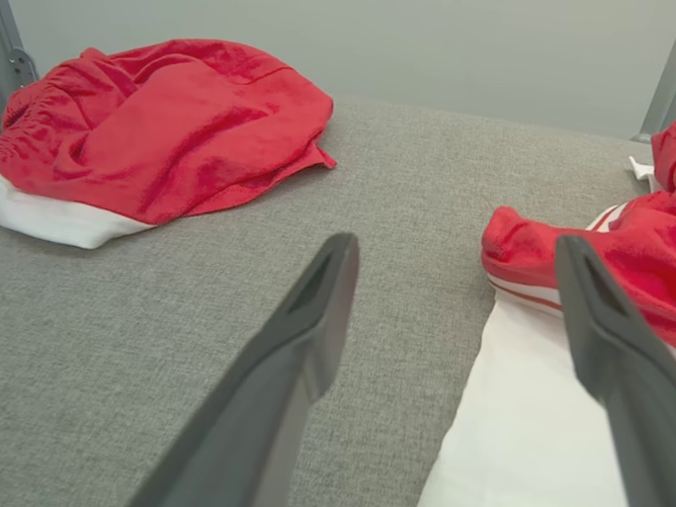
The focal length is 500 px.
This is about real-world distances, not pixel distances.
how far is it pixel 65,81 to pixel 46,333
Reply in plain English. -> Best guess: 166 mm.
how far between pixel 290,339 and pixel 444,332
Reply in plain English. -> I'd say 144 mm.
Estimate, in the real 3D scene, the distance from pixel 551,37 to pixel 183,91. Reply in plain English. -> I'd say 533 mm.
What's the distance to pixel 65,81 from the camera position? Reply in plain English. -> 315 mm.
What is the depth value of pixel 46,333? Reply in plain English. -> About 224 mm.
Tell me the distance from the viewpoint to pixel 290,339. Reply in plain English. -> Maybe 83 mm.
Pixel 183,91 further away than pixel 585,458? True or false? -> true
